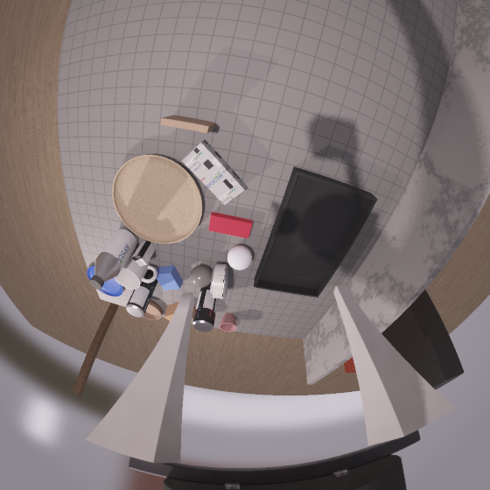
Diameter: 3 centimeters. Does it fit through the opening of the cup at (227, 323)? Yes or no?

Yes.

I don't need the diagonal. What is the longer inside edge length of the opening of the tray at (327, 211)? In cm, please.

30

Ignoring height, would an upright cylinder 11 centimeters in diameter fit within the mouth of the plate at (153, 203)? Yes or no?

Yes.

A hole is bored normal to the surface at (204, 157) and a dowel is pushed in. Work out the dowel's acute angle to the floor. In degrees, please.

90

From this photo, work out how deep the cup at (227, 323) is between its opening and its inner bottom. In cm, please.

4

